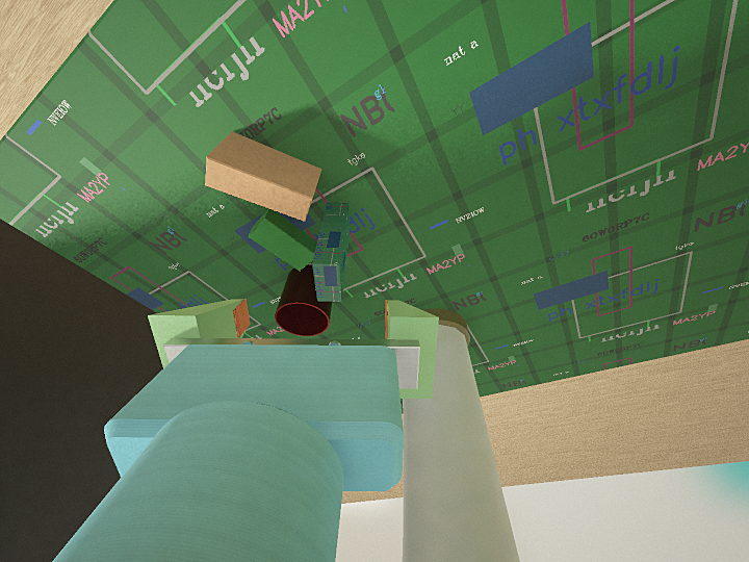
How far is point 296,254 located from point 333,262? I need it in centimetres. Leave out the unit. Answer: 8.6
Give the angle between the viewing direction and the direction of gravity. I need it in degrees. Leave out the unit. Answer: 44
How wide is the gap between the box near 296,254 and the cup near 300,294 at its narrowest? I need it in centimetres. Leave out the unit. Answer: 0.7
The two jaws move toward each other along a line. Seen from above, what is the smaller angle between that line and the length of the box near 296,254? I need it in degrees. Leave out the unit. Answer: 46
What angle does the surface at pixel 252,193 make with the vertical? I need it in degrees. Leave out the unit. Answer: 90
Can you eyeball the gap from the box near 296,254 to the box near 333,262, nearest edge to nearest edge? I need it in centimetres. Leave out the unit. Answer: 1.3
